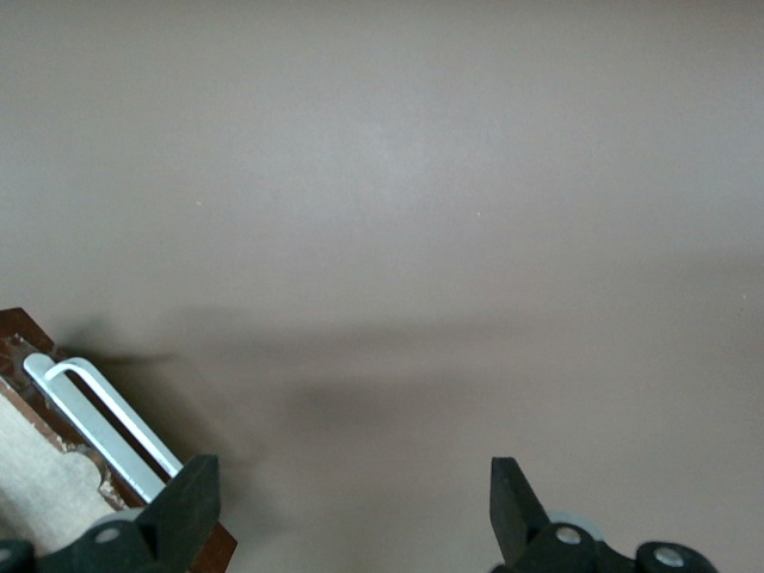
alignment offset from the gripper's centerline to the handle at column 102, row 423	24cm left / 10cm down
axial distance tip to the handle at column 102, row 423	23cm
